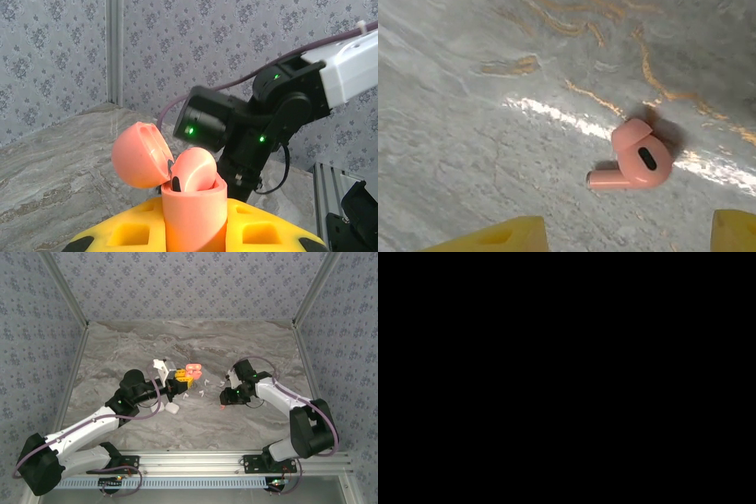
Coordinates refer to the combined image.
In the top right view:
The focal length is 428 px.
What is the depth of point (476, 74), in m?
0.15
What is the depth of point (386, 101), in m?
0.17
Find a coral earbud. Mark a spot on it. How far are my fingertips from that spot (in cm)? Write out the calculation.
Where the fingertips would meet: pixel (629, 232), depth ≈ 9.4 cm
Coral earbud: pixel (634, 160), depth ≈ 12.4 cm
Forward = object depth - fingertip depth = 12.4 - 9.4 = 3.0 cm
Right of the fingertips ≈ 0.2 cm
Down from the fingertips ≈ -0.9 cm
Distance = √(forward² + right² + down²) = √(3.0² + 0.2² + (-0.9)²) = 3.1 cm
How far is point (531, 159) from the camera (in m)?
0.15
